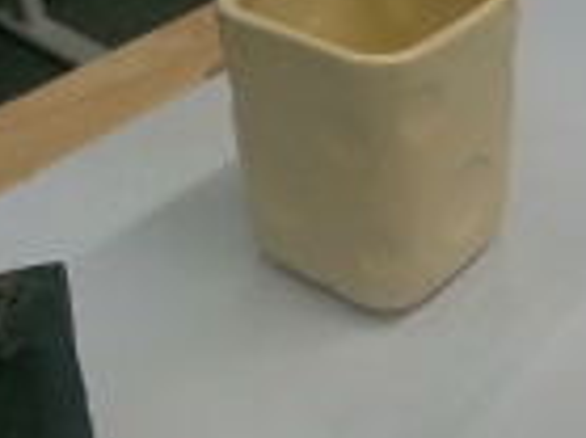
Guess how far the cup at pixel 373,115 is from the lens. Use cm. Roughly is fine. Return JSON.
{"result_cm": 28}
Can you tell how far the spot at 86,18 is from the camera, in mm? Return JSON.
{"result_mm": 2040}
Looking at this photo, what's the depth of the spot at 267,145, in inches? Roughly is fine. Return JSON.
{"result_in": 13}
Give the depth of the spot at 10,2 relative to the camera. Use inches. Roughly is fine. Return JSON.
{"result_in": 82}
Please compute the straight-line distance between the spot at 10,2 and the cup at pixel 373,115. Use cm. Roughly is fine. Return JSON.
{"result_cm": 194}
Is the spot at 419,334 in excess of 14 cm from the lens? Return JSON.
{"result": true}
